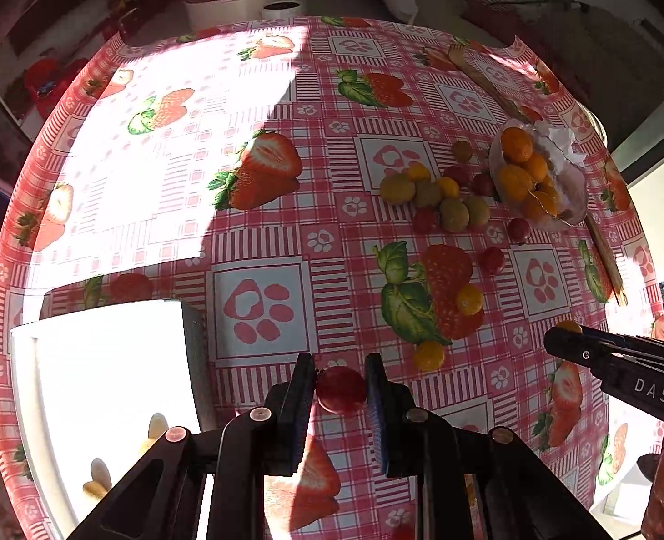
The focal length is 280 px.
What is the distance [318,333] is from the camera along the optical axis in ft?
0.600

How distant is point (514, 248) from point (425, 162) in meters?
0.115

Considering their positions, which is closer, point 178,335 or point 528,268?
point 178,335

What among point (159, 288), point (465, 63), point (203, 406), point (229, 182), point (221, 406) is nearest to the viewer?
point (203, 406)

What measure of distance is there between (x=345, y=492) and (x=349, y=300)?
0.450ft

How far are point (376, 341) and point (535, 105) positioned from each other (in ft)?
1.562

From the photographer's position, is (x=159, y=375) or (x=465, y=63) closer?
(x=159, y=375)

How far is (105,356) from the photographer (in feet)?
0.514

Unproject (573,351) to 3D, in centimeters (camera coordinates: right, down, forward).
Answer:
(14.7, 4.6, 11.8)

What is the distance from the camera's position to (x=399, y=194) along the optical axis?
20.2cm

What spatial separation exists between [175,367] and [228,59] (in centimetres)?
37.3

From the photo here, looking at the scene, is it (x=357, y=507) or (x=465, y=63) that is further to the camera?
(x=465, y=63)

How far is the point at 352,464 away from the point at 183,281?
0.574ft

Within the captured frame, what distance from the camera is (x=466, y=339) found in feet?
0.621

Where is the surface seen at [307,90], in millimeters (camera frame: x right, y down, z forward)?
(-28, -197, 263)

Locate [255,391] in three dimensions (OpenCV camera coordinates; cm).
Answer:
(-5.0, 7.8, 16.6)

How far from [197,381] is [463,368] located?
0.181 meters

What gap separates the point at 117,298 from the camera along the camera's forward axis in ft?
0.576

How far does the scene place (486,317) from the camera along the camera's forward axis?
0.196 meters

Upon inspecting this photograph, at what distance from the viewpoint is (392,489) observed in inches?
5.88

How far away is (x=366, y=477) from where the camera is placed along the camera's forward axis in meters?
0.152

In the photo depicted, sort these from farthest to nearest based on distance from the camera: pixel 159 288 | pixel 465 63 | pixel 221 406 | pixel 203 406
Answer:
pixel 465 63 → pixel 159 288 → pixel 221 406 → pixel 203 406

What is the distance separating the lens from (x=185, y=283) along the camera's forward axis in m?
0.186
